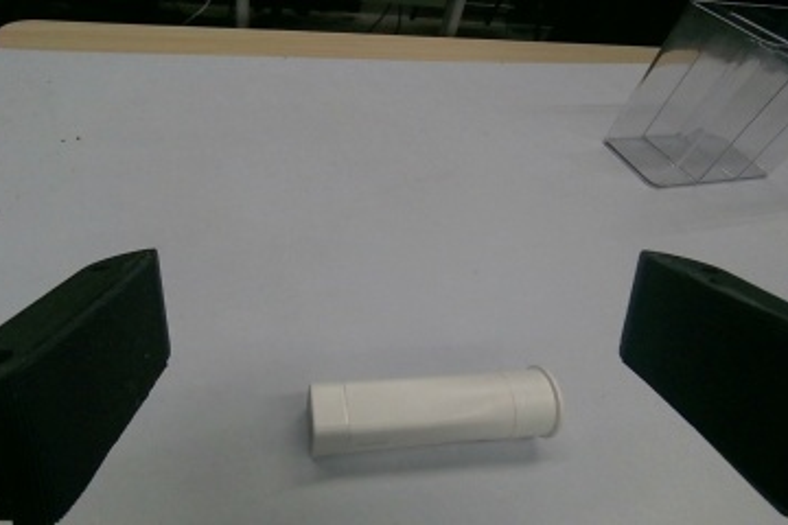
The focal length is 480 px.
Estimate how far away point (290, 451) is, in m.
0.166
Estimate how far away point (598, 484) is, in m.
0.178
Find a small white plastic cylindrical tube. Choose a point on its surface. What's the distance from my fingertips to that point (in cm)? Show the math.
Where the fingertips would meet: pixel (406, 271), depth ≈ 11.2 cm
Small white plastic cylindrical tube: pixel (436, 407), depth ≈ 16.4 cm
Forward = object depth - fingertip depth = 16.4 - 11.2 = 5.2 cm
Right of the fingertips ≈ 1.5 cm
Down from the fingertips ≈ 4.8 cm
Straight-line distance = √(forward² + right² + down²) = √(5.2² + 1.5² + 4.8²) = 7.2 cm
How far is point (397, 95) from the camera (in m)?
0.355
